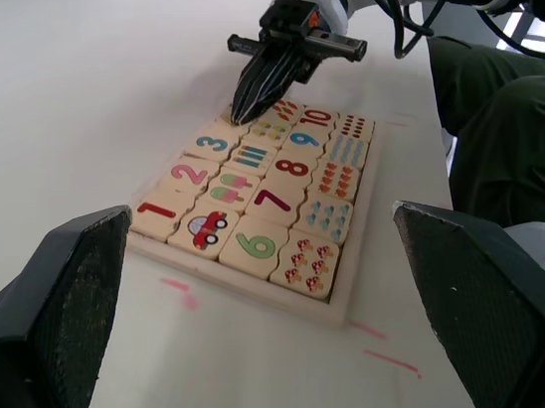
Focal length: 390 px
> How far should the jaws open to grab the tile at pixel 257,240? I need it in centimeters. Roughly is fine. Answer in a sentence.
The real width of the tile at pixel 257,240 is roughly 3 centimetres.
> Tell me the distance from the viewpoint to the tile at pixel 257,240. I need it in centimeters. Roughly is fine. Answer in a sentence.
The camera sees the tile at pixel 257,240 at a depth of 21 centimetres.
> Tell me the distance from the viewpoint to the puzzle board at pixel 259,210. I need it in centimeters. Roughly is fine. Answer in a sentence.
In this image, the depth of the puzzle board at pixel 259,210 is roughly 22 centimetres.
